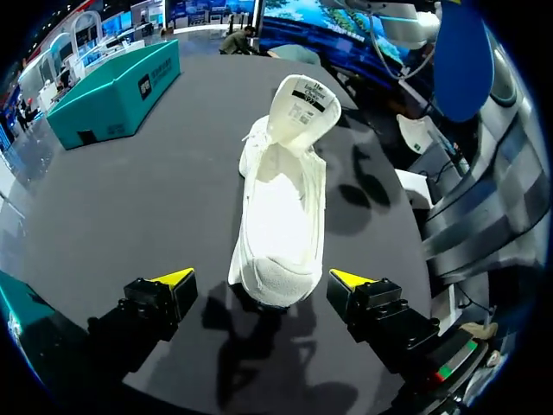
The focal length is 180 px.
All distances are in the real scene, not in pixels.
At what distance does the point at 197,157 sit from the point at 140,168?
111 mm

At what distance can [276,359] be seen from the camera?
166 mm

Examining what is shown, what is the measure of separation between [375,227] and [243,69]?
637 mm

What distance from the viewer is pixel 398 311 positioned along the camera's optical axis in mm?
51

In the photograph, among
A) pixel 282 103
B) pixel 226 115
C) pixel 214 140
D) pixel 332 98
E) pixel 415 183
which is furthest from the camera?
pixel 415 183

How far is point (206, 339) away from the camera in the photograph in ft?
0.546

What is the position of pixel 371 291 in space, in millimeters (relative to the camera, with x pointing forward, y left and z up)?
(63, -42, -36)

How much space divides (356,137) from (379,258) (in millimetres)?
295

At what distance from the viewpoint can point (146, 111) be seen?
1.052 ft

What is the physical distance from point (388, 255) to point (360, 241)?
64 millimetres

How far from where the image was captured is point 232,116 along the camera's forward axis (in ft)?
1.169

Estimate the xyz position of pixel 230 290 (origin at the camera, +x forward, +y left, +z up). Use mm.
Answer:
(201, 49, -101)

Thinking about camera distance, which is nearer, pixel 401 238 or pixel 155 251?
pixel 155 251

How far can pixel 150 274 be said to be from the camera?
189mm

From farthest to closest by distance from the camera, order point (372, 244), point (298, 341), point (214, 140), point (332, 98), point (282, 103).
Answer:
point (214, 140) → point (372, 244) → point (298, 341) → point (282, 103) → point (332, 98)

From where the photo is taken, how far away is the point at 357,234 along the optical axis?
10.47 inches

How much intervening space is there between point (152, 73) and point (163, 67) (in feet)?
0.237

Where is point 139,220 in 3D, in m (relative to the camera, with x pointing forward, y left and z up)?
(0.219, 0.193, -0.019)

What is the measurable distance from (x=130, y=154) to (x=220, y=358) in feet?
1.223

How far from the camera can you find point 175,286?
0.077 m

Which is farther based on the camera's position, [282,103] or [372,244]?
[372,244]

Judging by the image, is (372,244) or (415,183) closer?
(372,244)

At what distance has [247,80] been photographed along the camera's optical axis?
0.461 m
